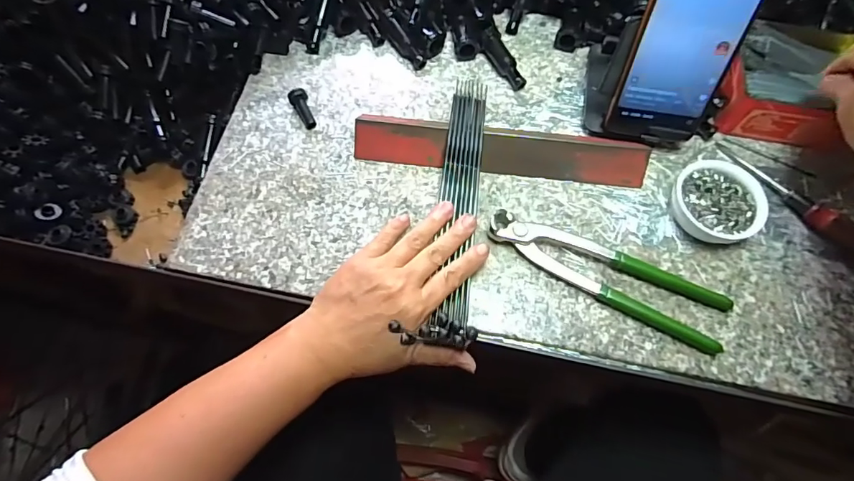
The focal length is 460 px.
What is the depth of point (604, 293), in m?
0.368
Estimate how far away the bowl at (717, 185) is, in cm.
39.5
